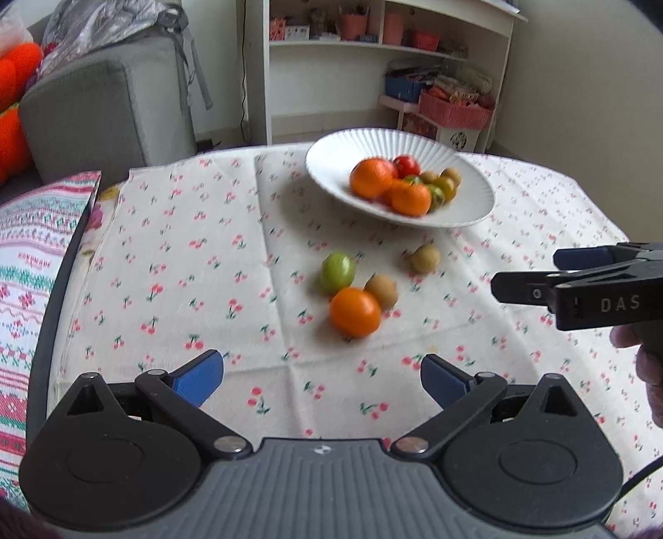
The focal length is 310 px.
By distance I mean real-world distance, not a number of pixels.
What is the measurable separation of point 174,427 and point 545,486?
0.088 m

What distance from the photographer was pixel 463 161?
0.343 metres

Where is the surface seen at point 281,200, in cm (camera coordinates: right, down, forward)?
(-4.4, -9.1, 32.6)

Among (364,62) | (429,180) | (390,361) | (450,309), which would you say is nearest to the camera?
(390,361)

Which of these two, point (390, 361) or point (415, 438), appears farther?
point (390, 361)

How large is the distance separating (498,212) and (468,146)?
41.61 inches

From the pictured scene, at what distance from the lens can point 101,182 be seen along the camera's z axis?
341 millimetres

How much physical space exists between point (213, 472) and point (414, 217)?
0.269 meters

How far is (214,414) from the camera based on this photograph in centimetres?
17.7

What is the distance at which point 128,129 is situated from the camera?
312 mm

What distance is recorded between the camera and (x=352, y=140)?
0.361m

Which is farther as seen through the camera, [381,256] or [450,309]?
[381,256]

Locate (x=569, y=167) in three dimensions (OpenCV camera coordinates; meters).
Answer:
(0.961, -0.452, 0.846)

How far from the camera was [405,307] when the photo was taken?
241mm

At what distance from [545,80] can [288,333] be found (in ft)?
4.400

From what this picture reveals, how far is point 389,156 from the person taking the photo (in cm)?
36.7

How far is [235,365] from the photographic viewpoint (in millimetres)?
201

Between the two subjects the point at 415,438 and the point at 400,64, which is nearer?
the point at 415,438

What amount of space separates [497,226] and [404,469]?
353mm

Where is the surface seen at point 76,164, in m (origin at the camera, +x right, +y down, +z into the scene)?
(-0.343, -0.167, 0.305)

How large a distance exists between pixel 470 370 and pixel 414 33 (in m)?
1.333

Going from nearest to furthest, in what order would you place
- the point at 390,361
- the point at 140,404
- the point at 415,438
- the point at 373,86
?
1. the point at 415,438
2. the point at 140,404
3. the point at 390,361
4. the point at 373,86

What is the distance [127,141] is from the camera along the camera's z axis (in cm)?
32.2
